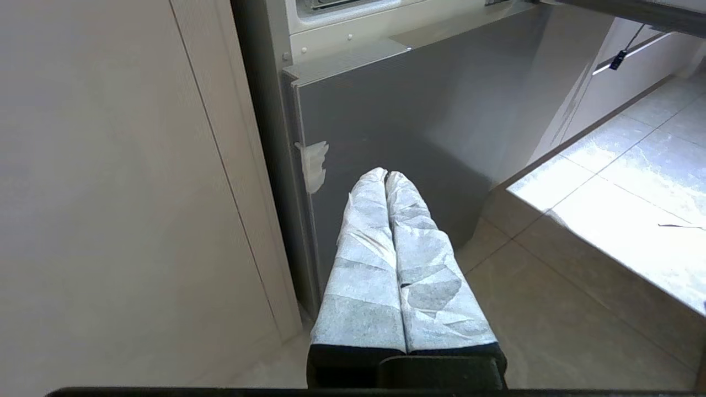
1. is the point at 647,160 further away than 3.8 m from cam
No
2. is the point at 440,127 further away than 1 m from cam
No
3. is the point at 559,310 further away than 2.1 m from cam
No
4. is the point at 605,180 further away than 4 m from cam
No
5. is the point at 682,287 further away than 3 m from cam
No
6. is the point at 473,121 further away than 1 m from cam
No
